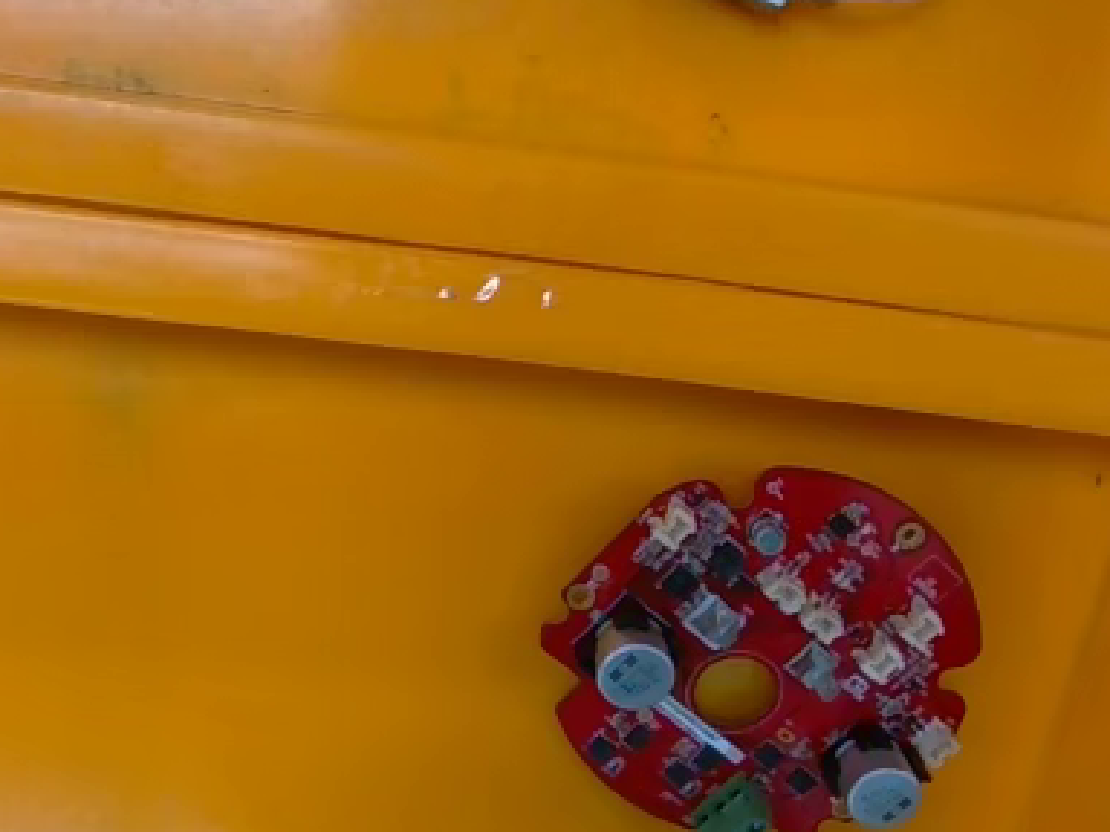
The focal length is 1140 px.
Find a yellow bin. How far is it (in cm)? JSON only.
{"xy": [192, 293], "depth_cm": 17.1}
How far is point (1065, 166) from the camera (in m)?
0.228
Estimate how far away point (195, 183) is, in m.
0.166
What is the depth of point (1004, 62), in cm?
22.2
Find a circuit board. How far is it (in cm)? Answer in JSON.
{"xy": [848, 613], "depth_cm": 24.2}
